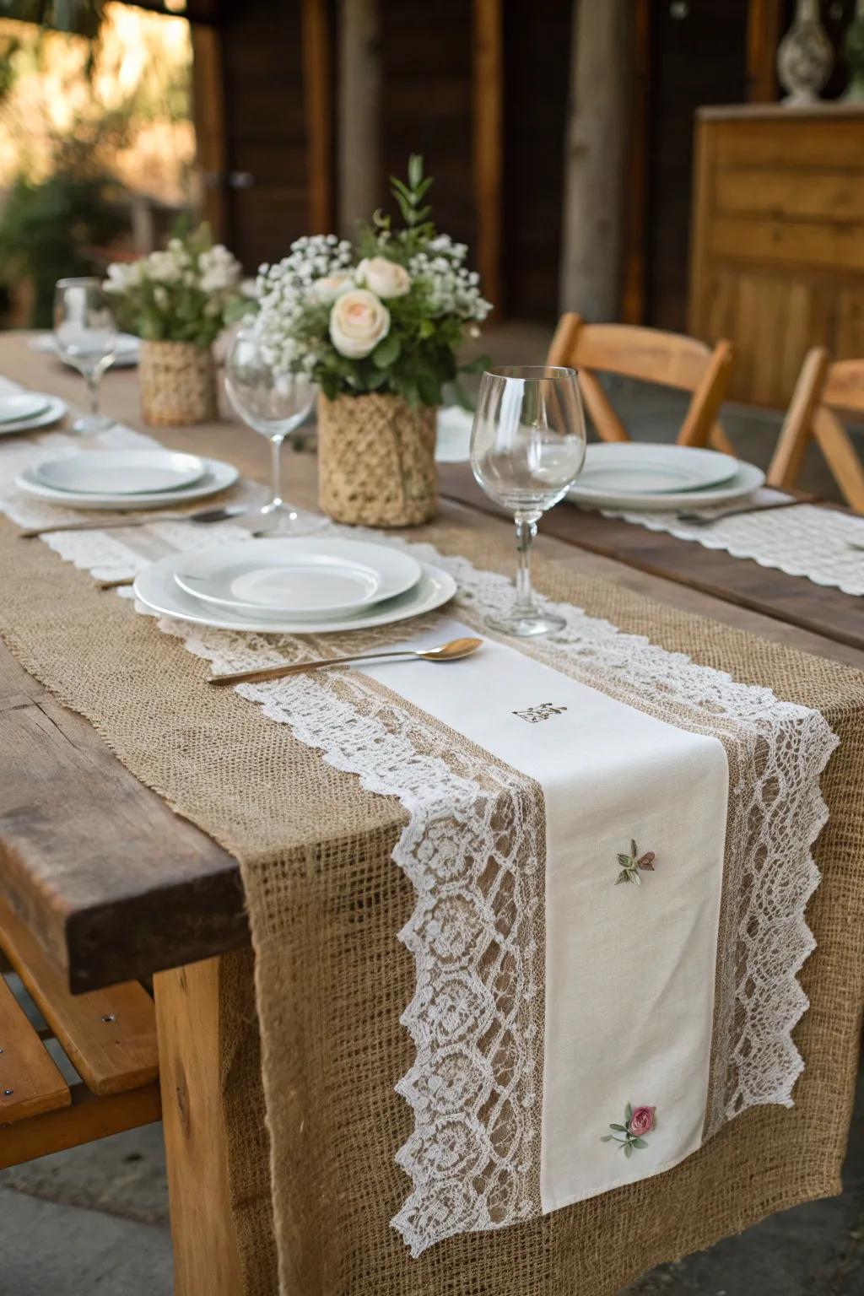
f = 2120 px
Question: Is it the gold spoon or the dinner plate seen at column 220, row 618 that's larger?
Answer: dinner plate

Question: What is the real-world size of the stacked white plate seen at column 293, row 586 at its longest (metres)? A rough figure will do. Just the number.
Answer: 0.3

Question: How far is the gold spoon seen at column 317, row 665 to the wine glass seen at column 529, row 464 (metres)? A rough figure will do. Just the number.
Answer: 0.2

